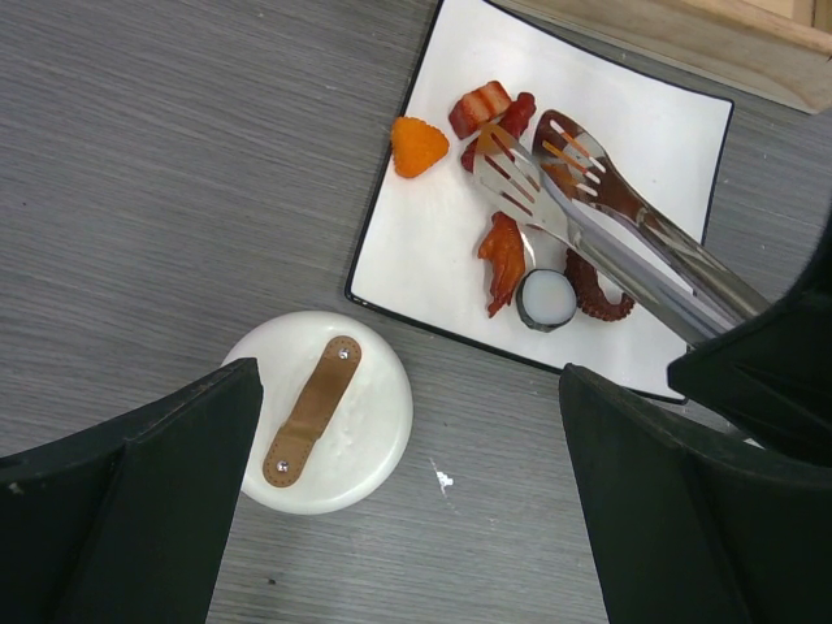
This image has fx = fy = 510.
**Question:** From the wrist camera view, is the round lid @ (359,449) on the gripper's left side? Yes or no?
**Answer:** yes

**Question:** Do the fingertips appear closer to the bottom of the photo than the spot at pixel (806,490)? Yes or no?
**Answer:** no

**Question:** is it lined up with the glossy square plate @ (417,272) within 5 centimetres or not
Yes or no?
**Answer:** no

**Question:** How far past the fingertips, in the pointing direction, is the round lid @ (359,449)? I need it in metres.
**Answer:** about 0.032 metres

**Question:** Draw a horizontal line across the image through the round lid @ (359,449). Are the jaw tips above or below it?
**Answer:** above

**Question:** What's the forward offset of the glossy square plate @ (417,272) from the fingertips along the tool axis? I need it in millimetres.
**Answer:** about 122 millimetres

